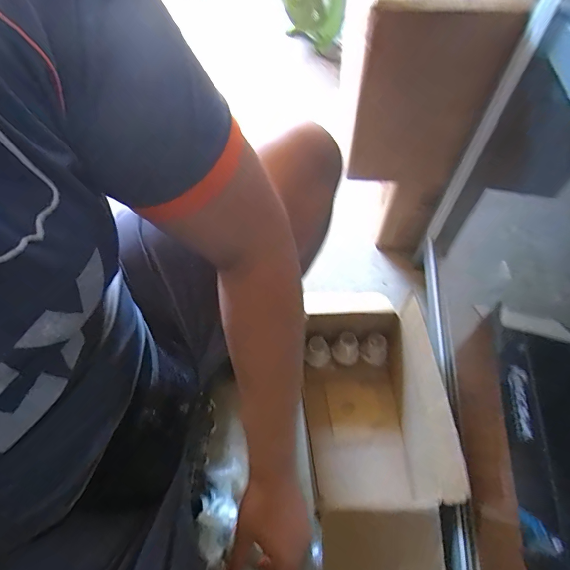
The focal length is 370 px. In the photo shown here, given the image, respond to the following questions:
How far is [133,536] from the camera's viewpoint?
0.345 meters

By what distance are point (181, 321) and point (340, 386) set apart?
453mm

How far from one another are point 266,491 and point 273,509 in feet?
0.062

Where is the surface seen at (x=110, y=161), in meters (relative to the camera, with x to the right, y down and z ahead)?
(-0.120, -0.086, 0.252)

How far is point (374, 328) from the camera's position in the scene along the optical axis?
2.436 feet

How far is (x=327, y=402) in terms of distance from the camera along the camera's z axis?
2.468ft

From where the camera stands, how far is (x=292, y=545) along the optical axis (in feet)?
1.241

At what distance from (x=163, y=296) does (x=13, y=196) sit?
238 mm

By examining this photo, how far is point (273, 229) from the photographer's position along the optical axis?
0.343 meters

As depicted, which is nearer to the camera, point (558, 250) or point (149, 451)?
point (149, 451)

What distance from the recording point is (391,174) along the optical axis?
80.9cm

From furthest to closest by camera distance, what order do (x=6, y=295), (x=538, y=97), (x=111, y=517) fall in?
(x=538, y=97)
(x=111, y=517)
(x=6, y=295)

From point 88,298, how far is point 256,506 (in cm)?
28.5

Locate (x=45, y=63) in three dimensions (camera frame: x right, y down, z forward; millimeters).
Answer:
(-109, -101, 167)

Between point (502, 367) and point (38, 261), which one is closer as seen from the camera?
point (38, 261)

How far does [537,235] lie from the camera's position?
0.941m

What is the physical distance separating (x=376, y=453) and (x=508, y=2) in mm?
715

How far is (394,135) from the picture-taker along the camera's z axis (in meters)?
0.731

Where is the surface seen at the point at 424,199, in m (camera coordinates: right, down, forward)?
(0.304, -0.187, 0.799)

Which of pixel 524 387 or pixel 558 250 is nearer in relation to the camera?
pixel 524 387

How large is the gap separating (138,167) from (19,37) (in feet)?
0.340

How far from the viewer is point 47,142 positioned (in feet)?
0.598

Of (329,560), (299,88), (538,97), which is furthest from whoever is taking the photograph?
(299,88)
